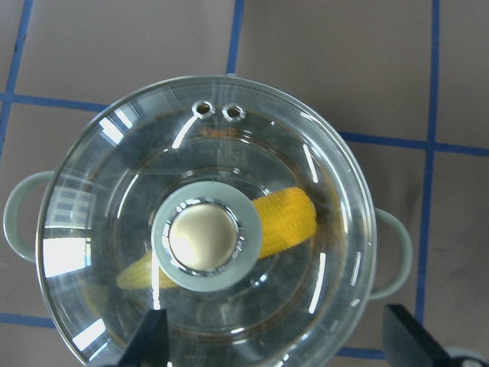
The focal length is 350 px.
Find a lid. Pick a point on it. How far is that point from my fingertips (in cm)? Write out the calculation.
Where the fingertips would meet: pixel (273, 314), depth ≈ 16.0 cm
Lid: pixel (209, 202), depth ≈ 19.7 cm
Forward = object depth − fingertip depth = 19.7 − 16.0 = 3.7 cm
Right of the fingertips ≈ -3.3 cm
Down from the fingertips ≈ -4.8 cm
Straight-line distance = √(forward² + right² + down²) = √(3.7² + (-3.3)² + (-4.8)²) = 6.9 cm
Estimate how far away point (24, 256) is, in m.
0.261
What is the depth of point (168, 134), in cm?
29.9
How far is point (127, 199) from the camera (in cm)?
30.7
